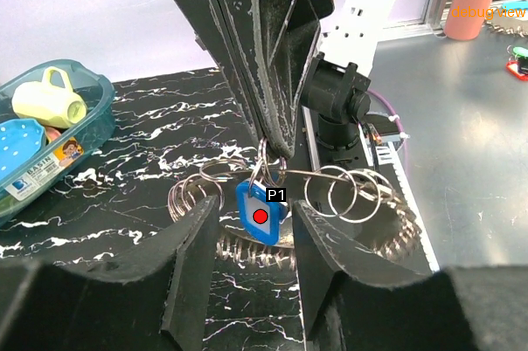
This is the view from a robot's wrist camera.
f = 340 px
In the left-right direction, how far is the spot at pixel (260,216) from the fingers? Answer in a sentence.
Relative to the jaws, the side-to-side position of the spot at pixel (260,216) is 2 mm right.
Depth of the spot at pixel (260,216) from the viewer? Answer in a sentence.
Along the camera's viewing axis, the spot at pixel (260,216) is 148 mm out.
